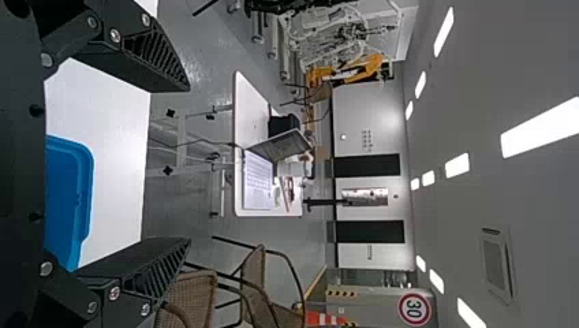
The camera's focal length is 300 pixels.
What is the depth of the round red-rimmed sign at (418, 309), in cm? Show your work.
Physical span ≈ 43.9 cm
Edges: (399, 309), (430, 309)
Span in the image = 430 - 399 = 31 px
Depth = focal length * physical span / span in the image = 300 * 43.9 / 31 = 424.8 cm
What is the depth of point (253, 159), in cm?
128.9
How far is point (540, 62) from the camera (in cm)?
259.4
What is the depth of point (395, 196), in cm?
979.4
